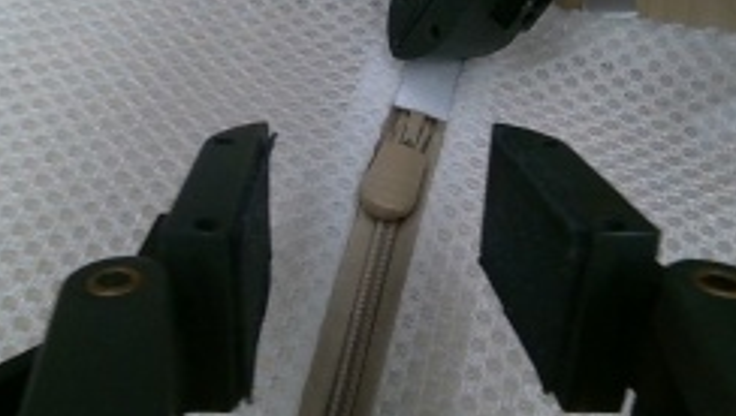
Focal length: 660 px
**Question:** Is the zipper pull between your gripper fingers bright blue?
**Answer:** No, it's beige.

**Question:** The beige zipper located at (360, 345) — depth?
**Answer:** The depth is 0.119m.

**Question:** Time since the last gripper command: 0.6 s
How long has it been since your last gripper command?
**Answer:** It has been 0.6 s since the last gripper command.

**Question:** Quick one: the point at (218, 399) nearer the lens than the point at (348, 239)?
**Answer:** Yes.

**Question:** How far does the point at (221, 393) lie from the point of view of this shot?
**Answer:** That's 0.073m.

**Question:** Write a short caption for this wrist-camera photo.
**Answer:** A robot gripper's dark fingers are open on either side of a beige zipper on white mesh fabric.

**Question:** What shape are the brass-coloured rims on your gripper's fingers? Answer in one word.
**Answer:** Round

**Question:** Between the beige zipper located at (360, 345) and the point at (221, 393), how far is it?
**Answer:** I'd say 0.049m.

